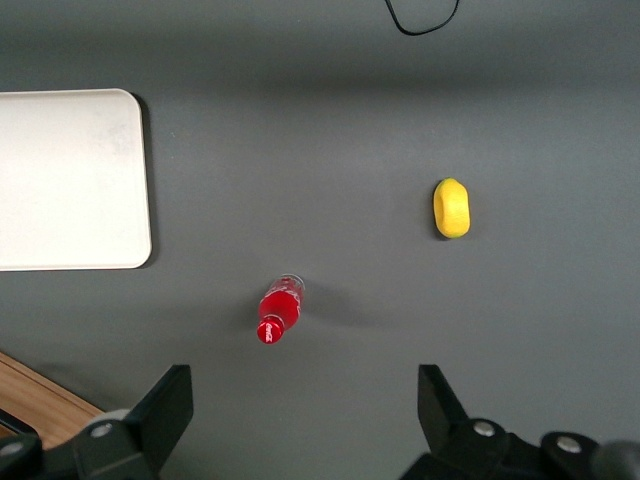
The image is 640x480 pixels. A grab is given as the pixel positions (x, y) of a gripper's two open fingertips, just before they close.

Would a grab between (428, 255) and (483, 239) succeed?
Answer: No

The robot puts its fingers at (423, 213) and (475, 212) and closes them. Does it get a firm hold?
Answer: Yes

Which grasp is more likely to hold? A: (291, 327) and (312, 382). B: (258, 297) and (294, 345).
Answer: B

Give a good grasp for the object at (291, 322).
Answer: [[241, 324], [303, 315]]

